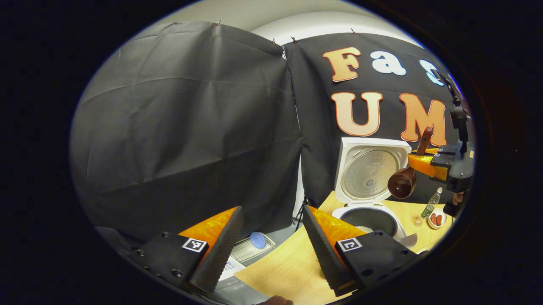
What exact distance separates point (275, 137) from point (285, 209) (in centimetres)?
81.1

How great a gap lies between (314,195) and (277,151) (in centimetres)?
61.9

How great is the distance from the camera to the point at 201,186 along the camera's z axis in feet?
1.594

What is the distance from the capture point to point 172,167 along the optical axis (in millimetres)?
386

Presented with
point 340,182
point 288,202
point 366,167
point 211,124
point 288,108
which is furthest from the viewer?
point 288,202

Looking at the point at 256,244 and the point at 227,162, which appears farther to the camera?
the point at 256,244

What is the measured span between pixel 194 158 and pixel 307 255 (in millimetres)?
579

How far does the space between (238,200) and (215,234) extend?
0.648 meters

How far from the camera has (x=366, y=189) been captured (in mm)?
357

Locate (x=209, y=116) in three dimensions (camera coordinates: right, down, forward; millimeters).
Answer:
(-243, -171, 475)

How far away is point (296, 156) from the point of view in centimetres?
103.3

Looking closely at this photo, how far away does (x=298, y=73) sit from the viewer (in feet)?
2.913

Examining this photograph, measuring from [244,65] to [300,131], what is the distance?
2.231 ft

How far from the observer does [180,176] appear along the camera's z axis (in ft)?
1.343

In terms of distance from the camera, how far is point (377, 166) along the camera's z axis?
0.311 metres

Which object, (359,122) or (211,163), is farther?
(359,122)

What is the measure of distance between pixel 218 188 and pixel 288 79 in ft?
3.245

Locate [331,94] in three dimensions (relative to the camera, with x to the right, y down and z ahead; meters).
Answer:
(0.408, -0.463, 0.768)

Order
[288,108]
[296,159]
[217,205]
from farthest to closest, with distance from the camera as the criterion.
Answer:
[296,159] → [288,108] → [217,205]

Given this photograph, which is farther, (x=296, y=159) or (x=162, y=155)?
(x=296, y=159)

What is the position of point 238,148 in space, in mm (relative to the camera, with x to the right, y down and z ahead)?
(-154, -34, 610)

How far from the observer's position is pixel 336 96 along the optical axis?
746mm

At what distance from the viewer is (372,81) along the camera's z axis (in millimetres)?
524
